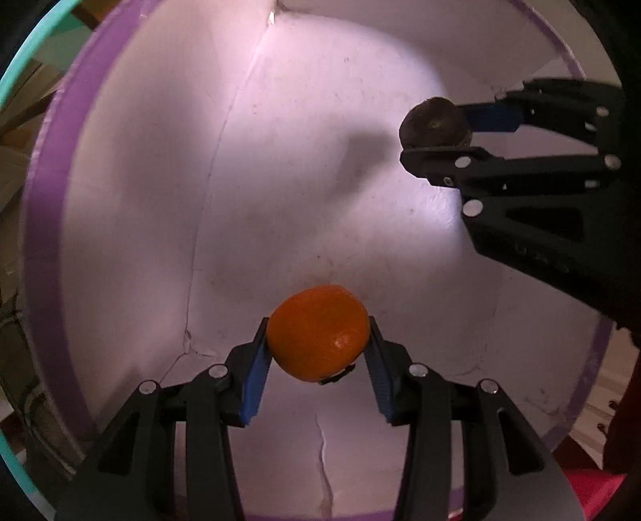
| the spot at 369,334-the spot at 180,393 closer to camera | The spot at 180,393. |
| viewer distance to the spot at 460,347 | 14 cm. |
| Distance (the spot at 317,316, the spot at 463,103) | 19 cm. |
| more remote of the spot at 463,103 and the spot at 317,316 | The spot at 463,103. |
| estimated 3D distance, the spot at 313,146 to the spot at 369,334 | 10 cm. |
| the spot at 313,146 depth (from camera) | 12 cm. |
